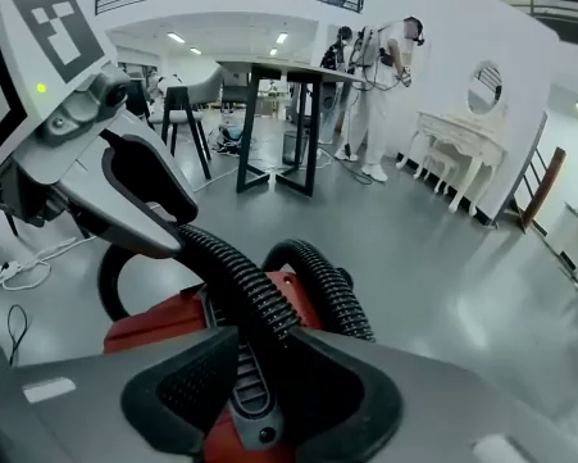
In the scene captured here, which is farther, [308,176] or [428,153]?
[428,153]

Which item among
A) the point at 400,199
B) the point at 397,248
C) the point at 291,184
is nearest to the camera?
the point at 397,248

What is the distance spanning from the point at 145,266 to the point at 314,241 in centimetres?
78.8

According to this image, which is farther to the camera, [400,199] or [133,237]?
[400,199]

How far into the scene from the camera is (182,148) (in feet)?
5.90

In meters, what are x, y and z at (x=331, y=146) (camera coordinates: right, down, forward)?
(0.595, -1.149, 2.534)

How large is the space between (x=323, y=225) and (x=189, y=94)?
43.62 inches

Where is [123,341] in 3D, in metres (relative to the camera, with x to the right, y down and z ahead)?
(-0.157, 0.109, 0.133)

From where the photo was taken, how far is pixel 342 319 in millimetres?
158

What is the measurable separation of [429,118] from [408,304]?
2.17m

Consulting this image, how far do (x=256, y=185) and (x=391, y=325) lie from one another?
3.690ft

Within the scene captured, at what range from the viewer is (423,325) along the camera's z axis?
27.38 inches

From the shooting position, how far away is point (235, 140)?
1.93 m

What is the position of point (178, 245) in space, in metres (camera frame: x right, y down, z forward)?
(-0.083, 0.011, 0.132)

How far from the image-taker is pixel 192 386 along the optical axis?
0.06 meters

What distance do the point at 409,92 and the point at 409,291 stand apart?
9.422 ft

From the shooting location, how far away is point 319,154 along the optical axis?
215.6cm

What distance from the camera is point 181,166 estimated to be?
143.5 cm

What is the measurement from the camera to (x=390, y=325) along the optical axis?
68.1 cm

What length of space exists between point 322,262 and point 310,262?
0.041 feet

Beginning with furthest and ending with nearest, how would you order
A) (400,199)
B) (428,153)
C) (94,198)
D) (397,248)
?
1. (428,153)
2. (400,199)
3. (397,248)
4. (94,198)

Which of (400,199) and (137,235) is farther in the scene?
(400,199)

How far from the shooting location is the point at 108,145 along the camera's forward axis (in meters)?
0.09
